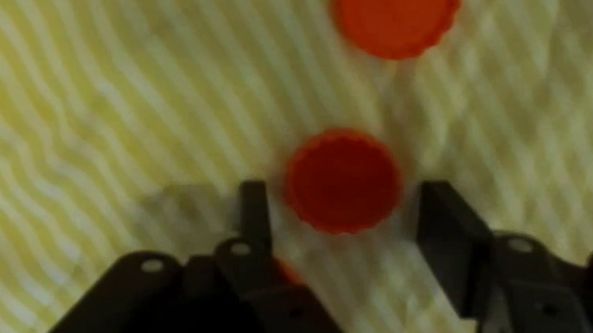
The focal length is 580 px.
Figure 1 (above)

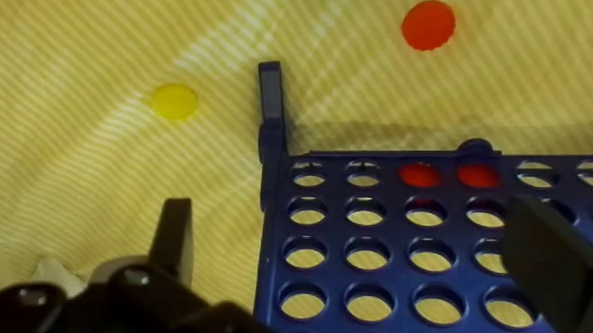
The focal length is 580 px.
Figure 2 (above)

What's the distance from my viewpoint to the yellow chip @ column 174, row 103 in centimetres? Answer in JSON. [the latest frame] {"result_cm": 41}
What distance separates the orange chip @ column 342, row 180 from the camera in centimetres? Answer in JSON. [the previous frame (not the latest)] {"result_cm": 15}
